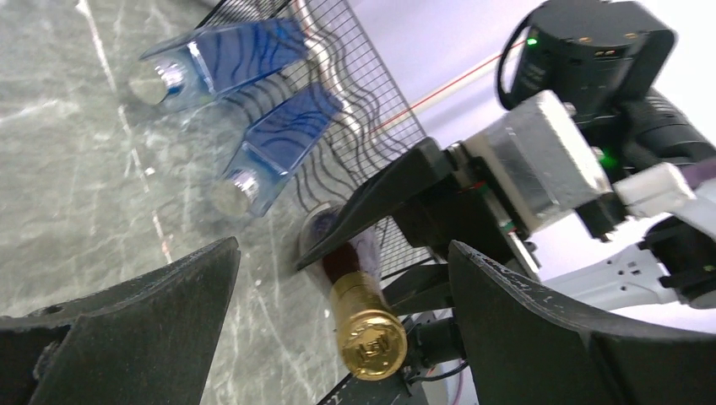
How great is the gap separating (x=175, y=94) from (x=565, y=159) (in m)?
0.291

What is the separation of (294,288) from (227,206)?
143 millimetres

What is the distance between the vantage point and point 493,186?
0.602 feet

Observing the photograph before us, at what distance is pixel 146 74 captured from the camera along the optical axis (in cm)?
28.1

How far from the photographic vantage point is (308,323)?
1.312 feet

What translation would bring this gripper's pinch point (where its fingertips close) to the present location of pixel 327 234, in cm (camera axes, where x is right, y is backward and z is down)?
(-1.3, -8.6, 0.1)

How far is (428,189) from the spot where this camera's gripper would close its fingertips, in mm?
83

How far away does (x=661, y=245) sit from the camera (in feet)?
1.347

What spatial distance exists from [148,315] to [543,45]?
0.682 feet

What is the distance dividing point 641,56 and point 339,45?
806 mm

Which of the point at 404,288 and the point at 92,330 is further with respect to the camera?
the point at 404,288

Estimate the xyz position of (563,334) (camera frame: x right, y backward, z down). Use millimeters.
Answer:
(37, -65, 23)

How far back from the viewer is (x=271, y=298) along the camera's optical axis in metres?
0.369

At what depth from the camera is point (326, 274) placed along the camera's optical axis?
222 millimetres

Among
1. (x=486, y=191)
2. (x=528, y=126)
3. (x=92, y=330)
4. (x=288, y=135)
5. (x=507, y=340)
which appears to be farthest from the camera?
(x=288, y=135)

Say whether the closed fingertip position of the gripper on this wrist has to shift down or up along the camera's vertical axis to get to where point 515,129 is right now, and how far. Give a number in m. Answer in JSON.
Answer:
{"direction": "up", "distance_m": 0.044}

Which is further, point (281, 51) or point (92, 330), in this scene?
point (281, 51)

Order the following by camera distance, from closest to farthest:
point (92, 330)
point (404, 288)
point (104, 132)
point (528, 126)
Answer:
point (92, 330), point (528, 126), point (404, 288), point (104, 132)

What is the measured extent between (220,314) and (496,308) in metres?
0.093

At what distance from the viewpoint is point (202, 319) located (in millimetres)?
114

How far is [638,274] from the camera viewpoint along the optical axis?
1.360ft

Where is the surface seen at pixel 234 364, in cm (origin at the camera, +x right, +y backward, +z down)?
(-10.3, -30.4, 13.4)

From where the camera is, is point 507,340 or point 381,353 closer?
point 507,340

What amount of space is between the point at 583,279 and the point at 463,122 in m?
0.462

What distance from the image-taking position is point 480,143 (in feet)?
0.590

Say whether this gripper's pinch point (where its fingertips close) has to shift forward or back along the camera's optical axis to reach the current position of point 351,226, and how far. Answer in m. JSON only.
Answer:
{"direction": "forward", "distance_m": 0.065}

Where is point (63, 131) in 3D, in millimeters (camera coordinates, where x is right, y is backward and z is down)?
(-216, -266, -54)
